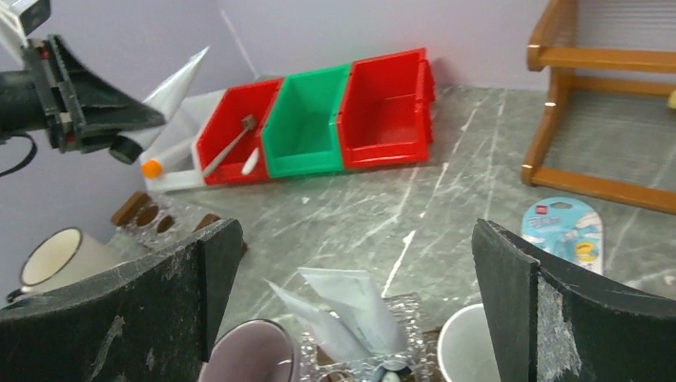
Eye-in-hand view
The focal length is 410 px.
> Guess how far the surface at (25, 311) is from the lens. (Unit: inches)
~2.8 inches
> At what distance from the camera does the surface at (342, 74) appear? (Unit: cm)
~65.5 centimeters
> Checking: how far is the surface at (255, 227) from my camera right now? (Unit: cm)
~61.3 centimeters
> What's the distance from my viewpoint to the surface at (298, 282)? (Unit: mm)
~522 millimeters
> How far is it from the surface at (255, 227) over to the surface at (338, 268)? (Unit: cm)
~16.3 centimeters
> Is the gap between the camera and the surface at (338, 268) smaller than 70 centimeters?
yep
